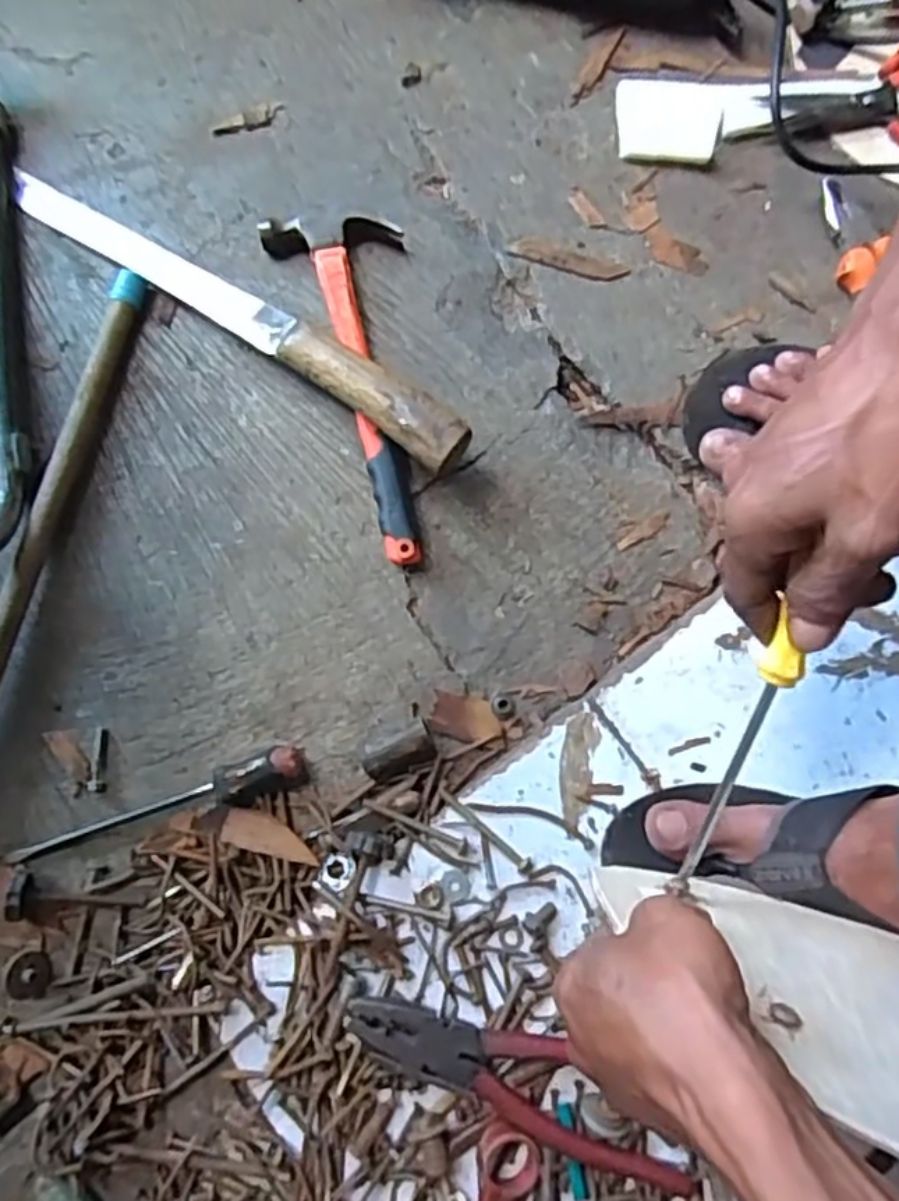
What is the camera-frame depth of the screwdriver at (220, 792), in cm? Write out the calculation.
Edges: (8, 864), (308, 759)
Physical span across the line of sight ≈ 19.8 cm
Span in the image = √((308 - 8)² + (864 - 759)²) = 318 px
Focal length ≈ 850 px
Depth = focal length × physical span / span in the image = 850 × 19.8 / 318 = 52.9 cm
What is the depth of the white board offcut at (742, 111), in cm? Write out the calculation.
Edges: (616, 85), (876, 87)
Physical span across the line of sight ≈ 19.3 cm
Span in the image = √((876 - 616)² + (87 - 85)²) = 260 px
Depth = focal length × physical span / span in the image = 850 × 19.3 / 260 = 63.1 cm
